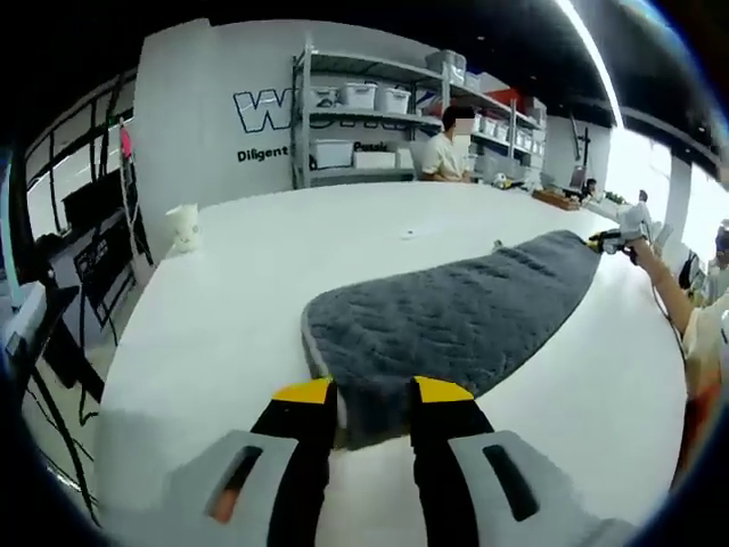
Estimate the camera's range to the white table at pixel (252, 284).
Close to 28.8 cm.
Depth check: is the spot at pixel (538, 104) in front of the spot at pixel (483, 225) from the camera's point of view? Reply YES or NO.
NO
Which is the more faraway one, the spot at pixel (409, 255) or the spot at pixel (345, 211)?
That's the spot at pixel (345, 211).
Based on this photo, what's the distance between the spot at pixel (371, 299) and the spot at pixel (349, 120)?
I get 271.2 cm.
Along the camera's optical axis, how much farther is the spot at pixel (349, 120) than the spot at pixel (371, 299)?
About 206.8 cm further away.
